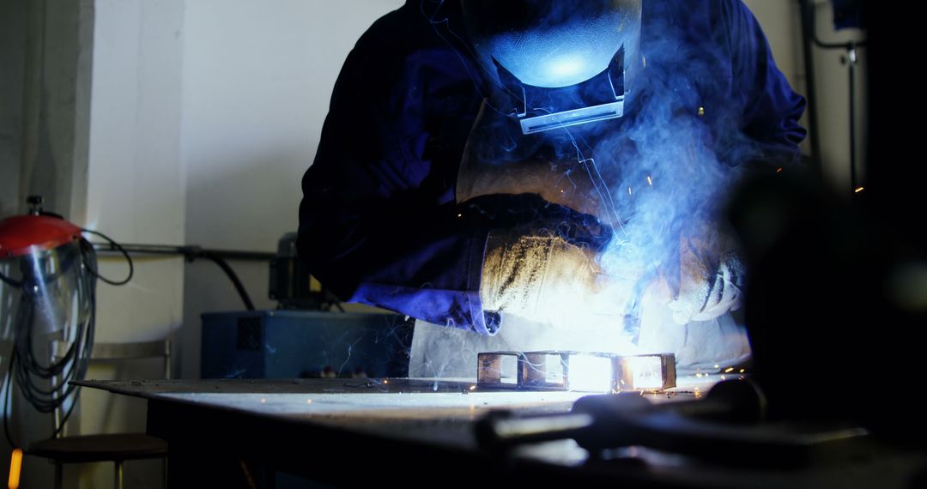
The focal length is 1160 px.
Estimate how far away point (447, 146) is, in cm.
161.4
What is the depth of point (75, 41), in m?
2.294
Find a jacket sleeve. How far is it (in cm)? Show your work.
Pixel: (396, 181)
Opposite edges: (390, 14), (402, 311)
Apparent size = √((402 - 390)² + (311 - 14)²) = 297 px
Real size ≈ 40.8 cm
Depth = focal length · real size / apparent size = 1160 · 40.8 / 297 = 159.4 cm
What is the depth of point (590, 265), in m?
1.372
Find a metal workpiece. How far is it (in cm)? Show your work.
Pixel: (575, 371)
Opposite edges: (476, 369), (675, 372)
Apparent size = √((675 - 476)² + (372 - 369)²) = 199 px
Real size ≈ 22.2 cm
Depth = focal length · real size / apparent size = 1160 · 22.2 / 199 = 129.4 cm
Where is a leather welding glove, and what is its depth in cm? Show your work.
Pixel: (536, 255)
Opposite edges: (464, 202), (590, 295)
Apparent size = √((590 - 464)² + (295 - 202)²) = 157 px
Real size ≈ 18.9 cm
Depth = focal length · real size / apparent size = 1160 · 18.9 / 157 = 139.6 cm
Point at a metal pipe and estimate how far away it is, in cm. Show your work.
Pixel: (195, 256)
Opposite edges: (94, 243), (273, 259)
Apparent size = √((273 - 94)² + (259 - 243)²) = 180 px
Real size ≈ 37.0 cm
Depth = focal length · real size / apparent size = 1160 · 37.0 / 180 = 238.4 cm
